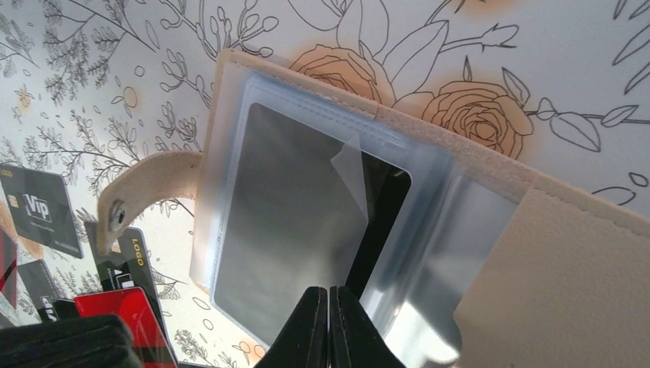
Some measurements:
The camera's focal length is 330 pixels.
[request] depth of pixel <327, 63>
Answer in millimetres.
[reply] 97 millimeters.
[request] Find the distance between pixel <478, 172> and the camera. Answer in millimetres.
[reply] 80 millimeters.
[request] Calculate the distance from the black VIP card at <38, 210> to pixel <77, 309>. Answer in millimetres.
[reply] 71 millimeters.
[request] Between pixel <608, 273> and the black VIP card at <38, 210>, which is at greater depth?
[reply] The black VIP card at <38, 210>.
